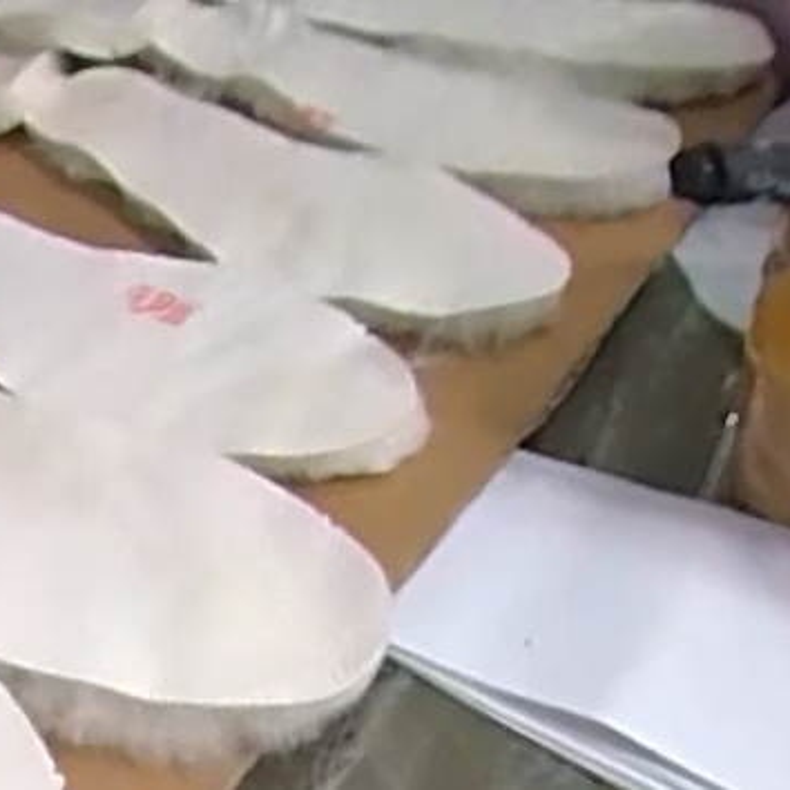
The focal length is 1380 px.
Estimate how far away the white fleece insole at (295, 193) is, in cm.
55.0
